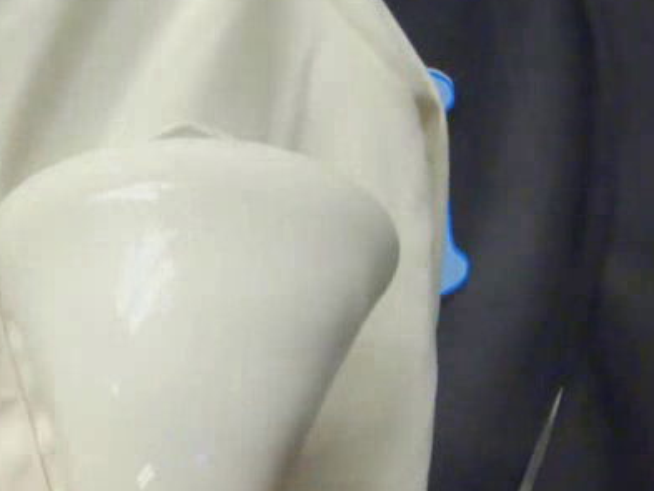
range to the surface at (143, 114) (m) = 0.16
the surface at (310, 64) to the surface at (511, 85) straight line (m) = 0.57
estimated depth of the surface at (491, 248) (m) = 0.65
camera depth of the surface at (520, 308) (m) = 0.65
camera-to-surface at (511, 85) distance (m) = 0.68
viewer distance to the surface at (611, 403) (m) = 0.70
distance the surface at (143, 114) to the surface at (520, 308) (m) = 0.59
